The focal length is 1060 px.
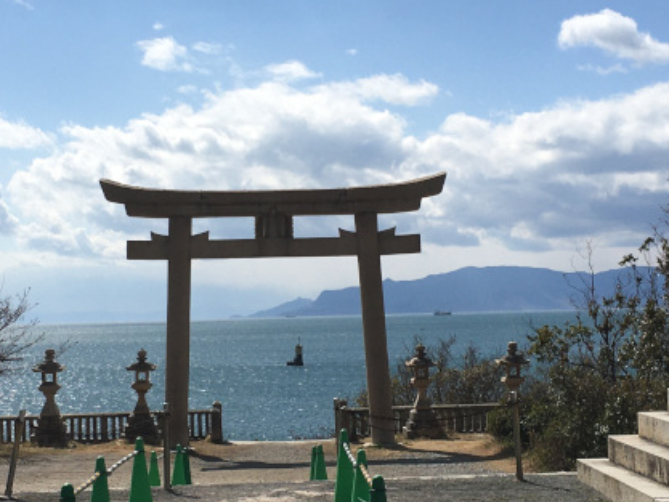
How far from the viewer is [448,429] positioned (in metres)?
19.9

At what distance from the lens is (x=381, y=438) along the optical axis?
696 inches

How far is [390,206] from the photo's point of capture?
17883mm

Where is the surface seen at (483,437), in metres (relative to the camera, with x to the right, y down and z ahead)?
(2.65, 3.32, 19.02)

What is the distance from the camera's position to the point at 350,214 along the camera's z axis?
18025 mm

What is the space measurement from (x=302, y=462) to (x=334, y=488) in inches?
197

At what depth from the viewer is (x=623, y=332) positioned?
17487 millimetres

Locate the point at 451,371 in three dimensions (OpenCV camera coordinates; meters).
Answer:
(2.91, 3.02, 26.69)

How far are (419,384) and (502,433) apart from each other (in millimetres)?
2803

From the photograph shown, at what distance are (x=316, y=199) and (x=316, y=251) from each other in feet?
2.98

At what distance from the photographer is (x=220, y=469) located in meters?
15.2

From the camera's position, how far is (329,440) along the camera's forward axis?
20234 millimetres

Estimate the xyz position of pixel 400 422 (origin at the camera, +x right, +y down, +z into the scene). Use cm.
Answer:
(128, 339, 2097)

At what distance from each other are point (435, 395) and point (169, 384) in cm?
1037

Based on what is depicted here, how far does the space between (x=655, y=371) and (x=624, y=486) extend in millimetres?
7054

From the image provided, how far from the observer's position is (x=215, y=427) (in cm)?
1908

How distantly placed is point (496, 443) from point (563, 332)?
2238 millimetres

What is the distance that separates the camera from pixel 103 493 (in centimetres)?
753
